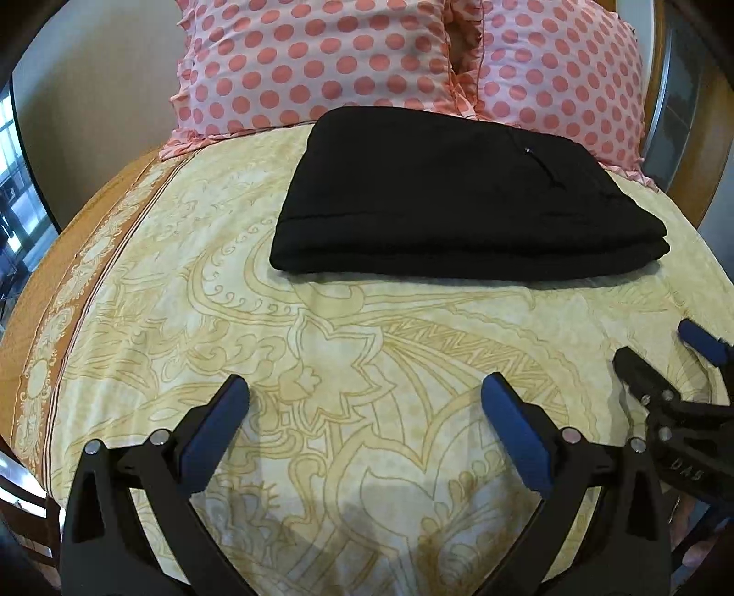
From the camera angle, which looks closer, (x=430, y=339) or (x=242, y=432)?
(x=242, y=432)

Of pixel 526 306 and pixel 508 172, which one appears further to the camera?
pixel 508 172

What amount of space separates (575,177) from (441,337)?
0.754ft

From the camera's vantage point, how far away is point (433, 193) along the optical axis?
0.176 metres

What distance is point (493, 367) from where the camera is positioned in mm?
118

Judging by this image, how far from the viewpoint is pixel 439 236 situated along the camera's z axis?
14.0 cm

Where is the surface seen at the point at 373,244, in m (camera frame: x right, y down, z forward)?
(0.003, -0.028, 0.142)

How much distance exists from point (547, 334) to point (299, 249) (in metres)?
0.140

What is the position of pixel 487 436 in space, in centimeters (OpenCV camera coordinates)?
(5.0, 5.7, 9.8)

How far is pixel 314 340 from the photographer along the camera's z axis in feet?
0.422

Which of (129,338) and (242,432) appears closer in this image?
(242,432)

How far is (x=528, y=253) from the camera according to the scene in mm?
142

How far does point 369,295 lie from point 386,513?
10.4cm

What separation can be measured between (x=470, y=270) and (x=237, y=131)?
40.0 cm

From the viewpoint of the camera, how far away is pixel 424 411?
10.7 cm

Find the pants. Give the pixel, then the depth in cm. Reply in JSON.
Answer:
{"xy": [459, 202], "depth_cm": 16.9}

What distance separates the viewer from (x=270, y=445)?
97 millimetres

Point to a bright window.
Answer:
(9, 184)

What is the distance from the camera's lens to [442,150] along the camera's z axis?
0.214 metres
